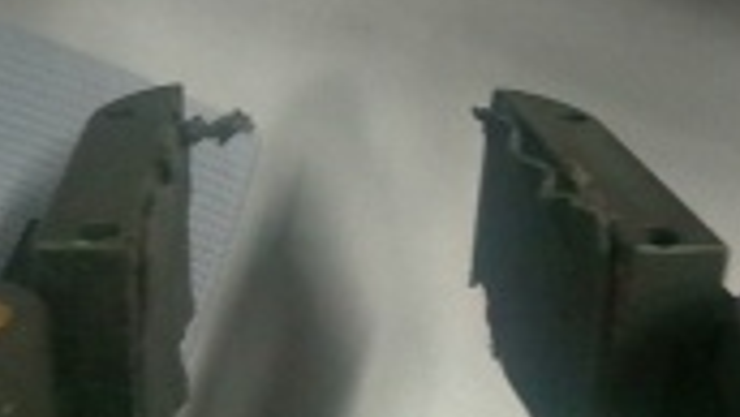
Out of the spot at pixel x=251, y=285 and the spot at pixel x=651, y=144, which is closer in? the spot at pixel x=251, y=285
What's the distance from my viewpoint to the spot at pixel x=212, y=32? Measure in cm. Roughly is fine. Maybe 14 cm.
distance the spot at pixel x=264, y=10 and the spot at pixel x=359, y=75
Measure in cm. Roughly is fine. Straight line: 2 cm.
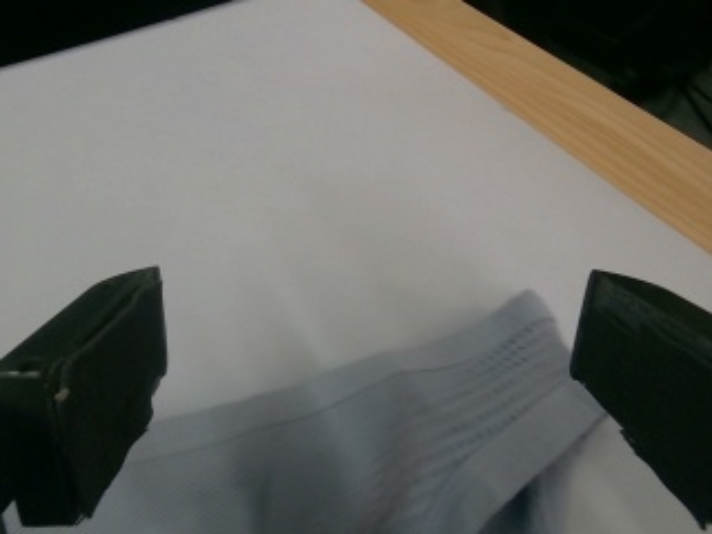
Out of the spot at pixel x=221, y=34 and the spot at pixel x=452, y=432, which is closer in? the spot at pixel x=452, y=432
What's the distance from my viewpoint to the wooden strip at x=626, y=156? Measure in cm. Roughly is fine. Maybe 29 cm.
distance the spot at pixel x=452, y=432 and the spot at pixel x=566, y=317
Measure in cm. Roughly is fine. Straight line: 7 cm.
